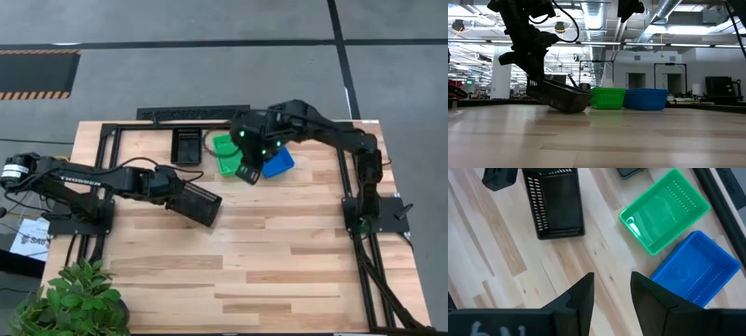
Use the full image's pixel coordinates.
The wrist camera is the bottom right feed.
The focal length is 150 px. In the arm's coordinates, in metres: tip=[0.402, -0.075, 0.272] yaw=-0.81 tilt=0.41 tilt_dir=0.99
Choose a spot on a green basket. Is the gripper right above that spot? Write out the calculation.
Green basket: at (663, 211)
Where the gripper would land: (613, 264)
Offset right in the image ~ 0.123 m
Offset up in the image ~ 0.132 m
Image right, in the arm's axes = (cos(yaw), sin(yaw)) = (cos(-0.81), sin(-0.81)) = (0.689, -0.724)
Image up, in the arm's axes = (-sin(yaw), cos(yaw)) = (0.724, 0.689)
Move = offset right * image right + offset up * image up = 0.123 * (0.689, -0.724) + 0.132 * (0.724, 0.689) = (0.180, 0.002) m
New position = tip + move = (0.402, -0.075) + (0.180, 0.002) = (0.582, -0.073) m
Distance to move = sqrt(0.180**2 + 0.002**2) = 0.180 m
Lined up (within 0.02 m)? 0.180 >= 0.02, so no
